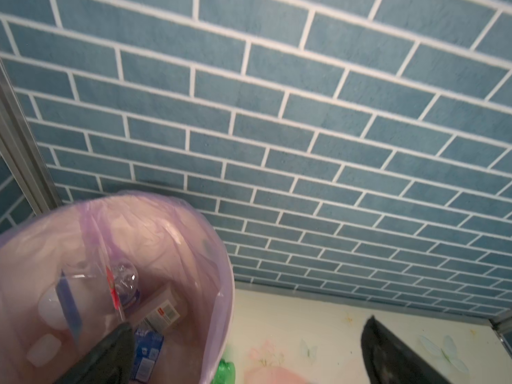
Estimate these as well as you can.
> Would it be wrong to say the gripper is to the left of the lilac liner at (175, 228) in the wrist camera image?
Yes
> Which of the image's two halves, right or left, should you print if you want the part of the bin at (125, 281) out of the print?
Right
